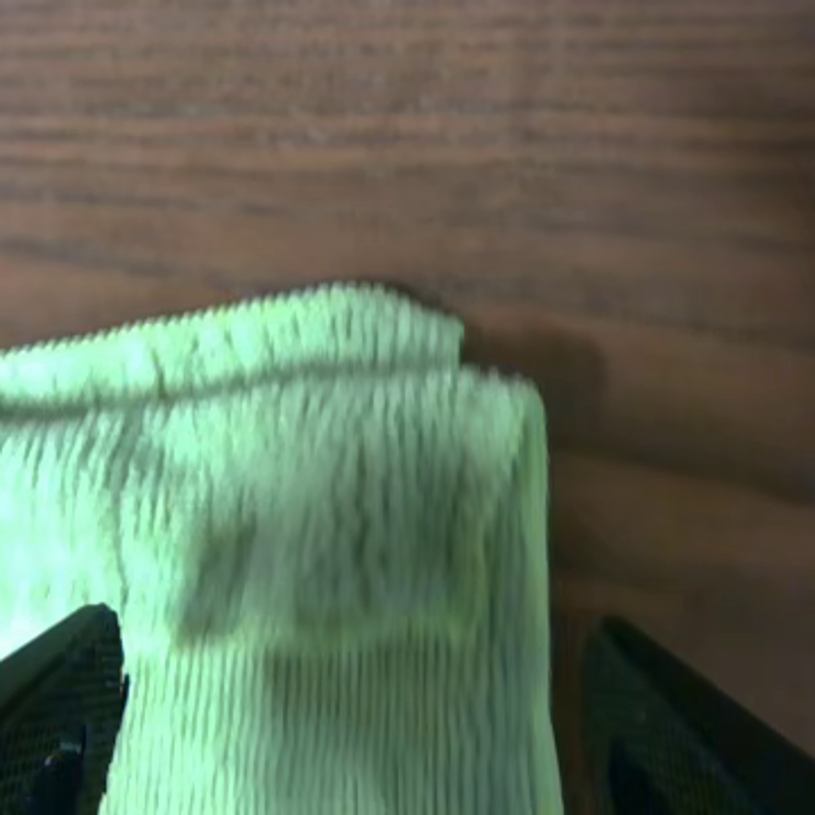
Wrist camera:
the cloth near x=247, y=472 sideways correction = 1.6 cm to the left
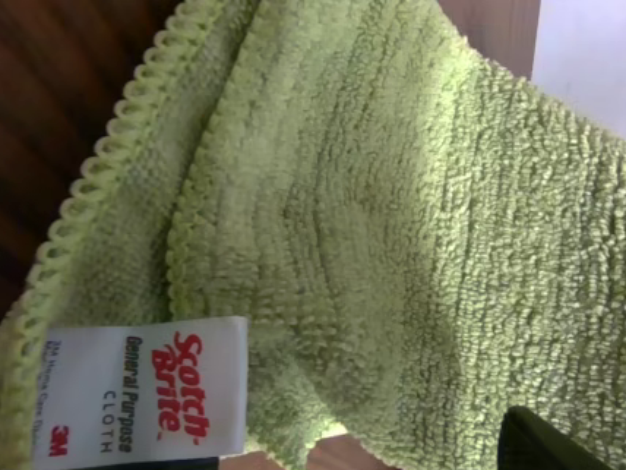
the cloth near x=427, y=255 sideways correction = 1.9 cm to the right
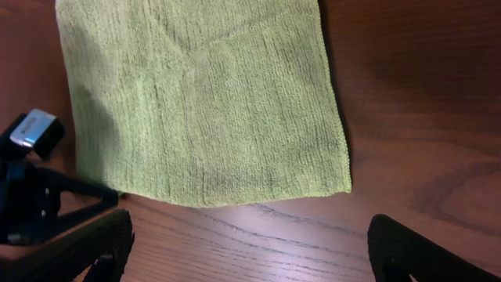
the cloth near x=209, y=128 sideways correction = 3.8 cm to the left
